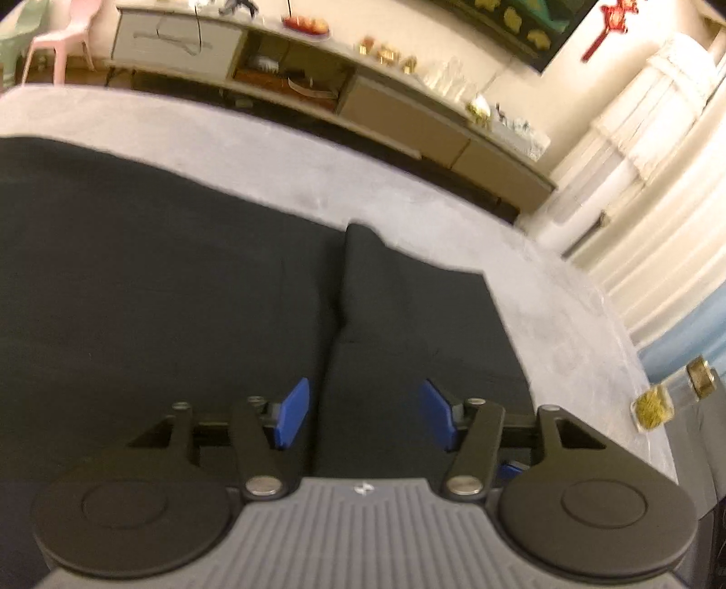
1. What distance separates pixel (580, 186) from pixel (213, 394)?
[a] 1931 mm [b] 1087 mm
a
2. pixel (207, 94) or pixel (213, 394) nearer to camera
[a] pixel (207, 94) [b] pixel (213, 394)
b
3. Looking at this photo, would you say pixel (580, 186) is nearer to the camera than pixel (224, 194)?
[a] No [b] Yes
a
4. 1000 mm: is pixel (519, 216) farther than that from the camera?
[a] No [b] Yes
b
5. what depth is pixel (250, 29) at
[a] 917 mm [b] 600 mm
a
6. Depth estimate for pixel (543, 359), please.
[a] 260 mm [b] 539 mm [c] 180 mm [d] 374 mm
d
